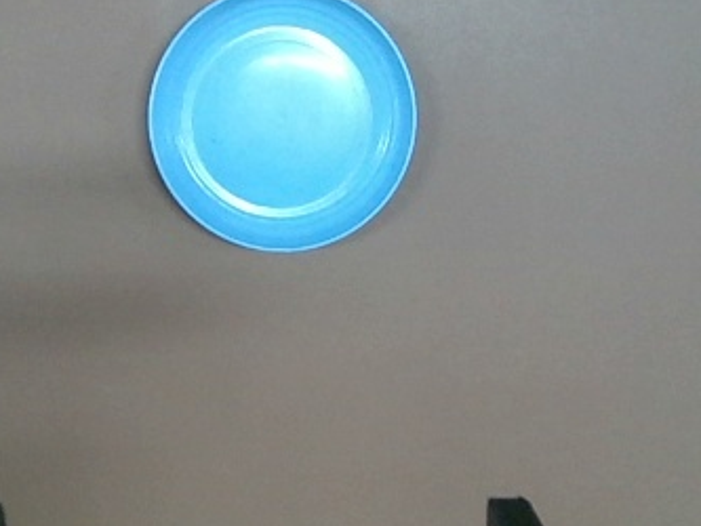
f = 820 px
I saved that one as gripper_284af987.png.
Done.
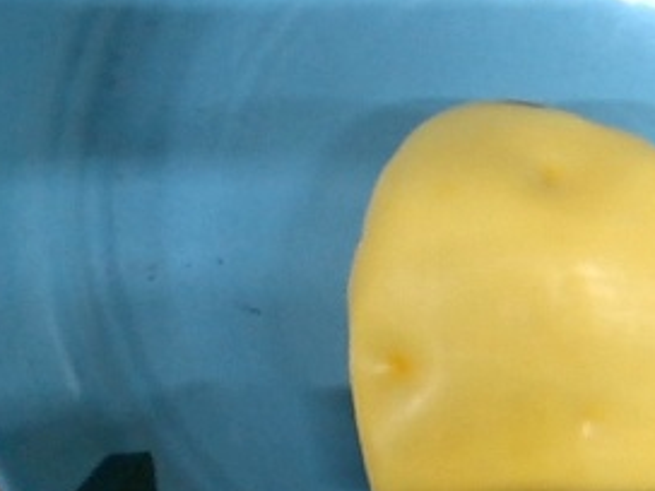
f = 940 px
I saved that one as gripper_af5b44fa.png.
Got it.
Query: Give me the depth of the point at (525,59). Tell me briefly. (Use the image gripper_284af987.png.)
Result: Its depth is about 62.2 cm.
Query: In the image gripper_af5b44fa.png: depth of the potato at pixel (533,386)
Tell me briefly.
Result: Depth: 12.4 cm.
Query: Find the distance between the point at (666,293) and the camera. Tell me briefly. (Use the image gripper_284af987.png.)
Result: Looks like 68.2 cm.
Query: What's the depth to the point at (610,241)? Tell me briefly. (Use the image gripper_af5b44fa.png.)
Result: Around 12.2 cm.
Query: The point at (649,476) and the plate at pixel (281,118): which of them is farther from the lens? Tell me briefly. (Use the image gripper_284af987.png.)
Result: Farther: the point at (649,476)
